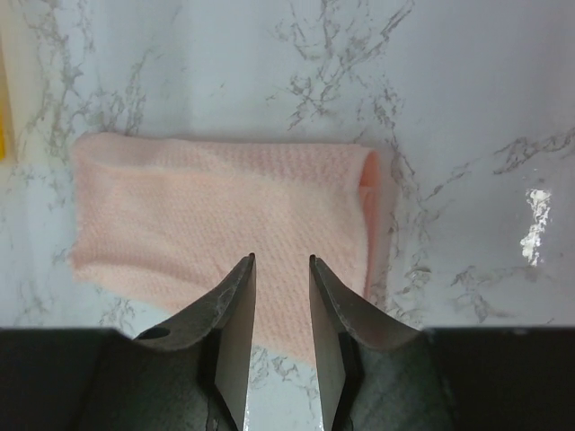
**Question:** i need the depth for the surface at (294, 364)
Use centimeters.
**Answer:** 23.7 cm.

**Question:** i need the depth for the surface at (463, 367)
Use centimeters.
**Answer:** 3.1 cm.

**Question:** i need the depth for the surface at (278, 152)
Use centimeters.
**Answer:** 19.9 cm.

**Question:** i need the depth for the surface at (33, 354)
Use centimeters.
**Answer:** 3.2 cm.

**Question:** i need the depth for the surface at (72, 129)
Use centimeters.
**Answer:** 32.0 cm.

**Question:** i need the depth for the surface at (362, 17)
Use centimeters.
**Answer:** 17.4 cm.

